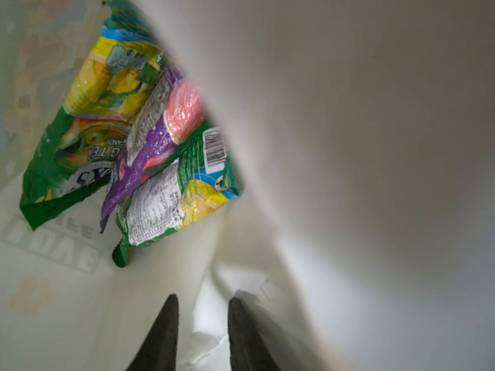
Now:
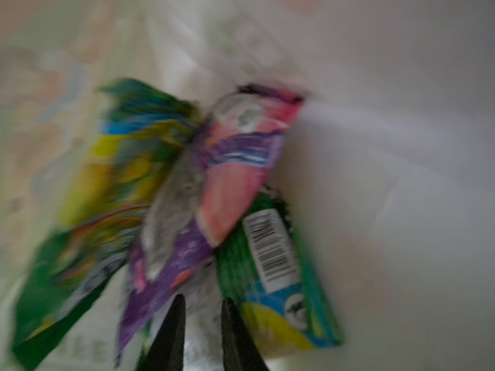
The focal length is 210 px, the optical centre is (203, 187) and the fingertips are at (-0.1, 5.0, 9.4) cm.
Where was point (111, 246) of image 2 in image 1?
[101, 151]
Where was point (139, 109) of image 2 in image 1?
[131, 26]
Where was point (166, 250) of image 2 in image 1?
[141, 143]
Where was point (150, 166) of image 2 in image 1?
[137, 85]
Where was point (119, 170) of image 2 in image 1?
[113, 74]
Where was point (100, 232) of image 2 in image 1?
[94, 133]
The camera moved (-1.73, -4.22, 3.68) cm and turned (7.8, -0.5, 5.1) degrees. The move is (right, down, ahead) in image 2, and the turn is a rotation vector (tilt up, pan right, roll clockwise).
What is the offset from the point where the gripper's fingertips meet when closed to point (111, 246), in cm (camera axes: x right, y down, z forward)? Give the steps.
Match in image 1: (101, 151)
Lens distortion: small, but non-square pixels can throw off triangulation
Depth by eye ≈ 13.9 cm
Right of the camera ≈ -6.1 cm
Down from the camera ≈ 3.6 cm
From the fingertips = (right, down, depth) - fingertips = (-6.1, 3.6, 13.9) - (-0.1, 5.0, 9.4) = (-6.0, -1.4, 4.5) cm
Between the fingers? no
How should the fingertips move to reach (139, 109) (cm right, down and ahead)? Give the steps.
Match in image 1: (131, 26)
Lens distortion: small, but non-square pixels can throw off triangulation
Depth by eye ≈ 10.9 cm
Right of the camera ≈ -3.3 cm
Down from the camera ≈ -3.8 cm
From the fingertips = (right, down, depth) - fingertips = (-3.3, -3.8, 10.9) - (-0.1, 5.0, 9.4) = (-3.2, -8.8, 1.5) cm
Between the fingers? no
